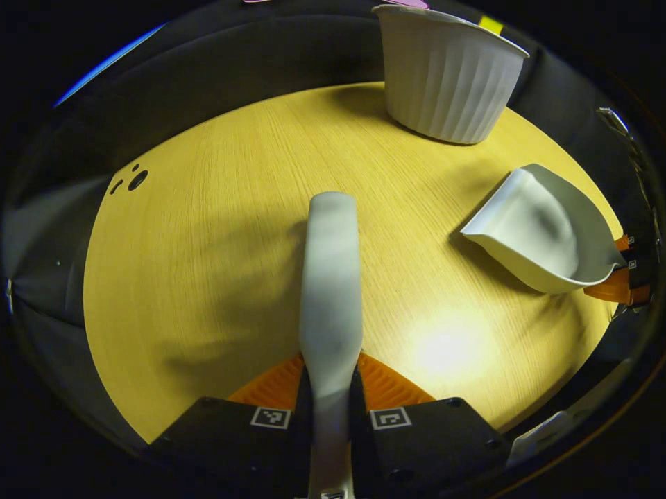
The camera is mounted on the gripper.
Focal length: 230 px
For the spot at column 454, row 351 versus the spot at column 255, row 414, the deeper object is the spot at column 454, row 351.
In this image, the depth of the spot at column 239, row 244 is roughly 18.1 centimeters.
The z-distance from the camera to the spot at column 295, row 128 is 24.7 centimeters.
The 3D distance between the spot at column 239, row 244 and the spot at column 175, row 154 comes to 25.0 centimeters.
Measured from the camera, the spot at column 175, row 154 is 25.7 centimeters away.
